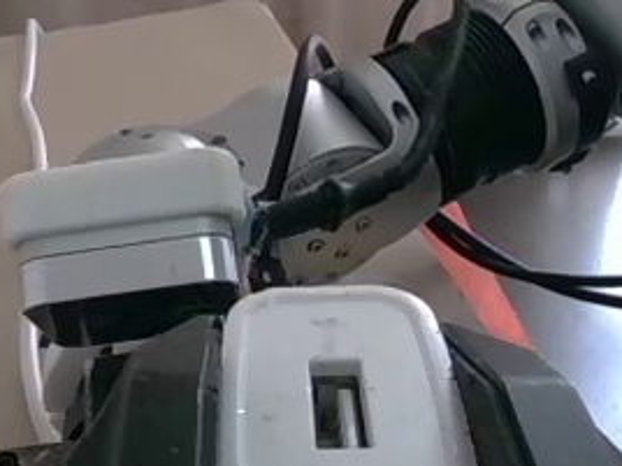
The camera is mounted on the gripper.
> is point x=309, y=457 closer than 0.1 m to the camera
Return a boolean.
True
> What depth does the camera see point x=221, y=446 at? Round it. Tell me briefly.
Looks like 0.08 m.
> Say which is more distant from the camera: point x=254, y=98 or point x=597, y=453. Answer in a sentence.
Point x=254, y=98 is deeper.
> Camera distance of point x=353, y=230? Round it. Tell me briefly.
About 0.29 m.
